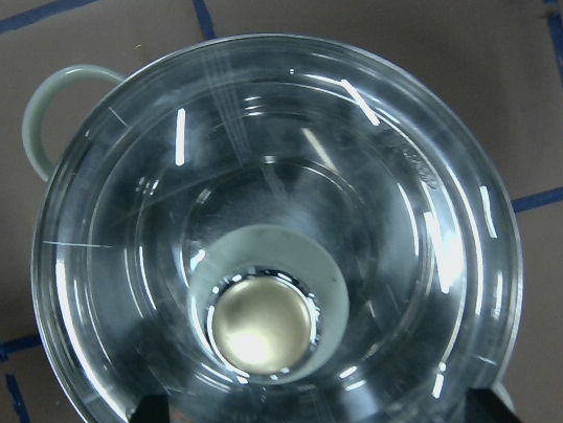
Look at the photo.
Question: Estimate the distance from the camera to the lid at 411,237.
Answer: 28.9 cm

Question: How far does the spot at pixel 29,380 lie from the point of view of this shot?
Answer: 39.4 cm

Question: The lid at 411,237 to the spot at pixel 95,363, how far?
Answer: 19.2 cm

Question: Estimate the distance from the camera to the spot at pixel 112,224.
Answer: 27.6 cm

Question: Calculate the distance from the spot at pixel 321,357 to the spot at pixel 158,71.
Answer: 15.3 cm

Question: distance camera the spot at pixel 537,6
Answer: 34.7 cm

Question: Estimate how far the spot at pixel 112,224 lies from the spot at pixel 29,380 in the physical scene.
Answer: 20.8 cm

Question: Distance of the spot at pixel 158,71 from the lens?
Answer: 23.6 cm

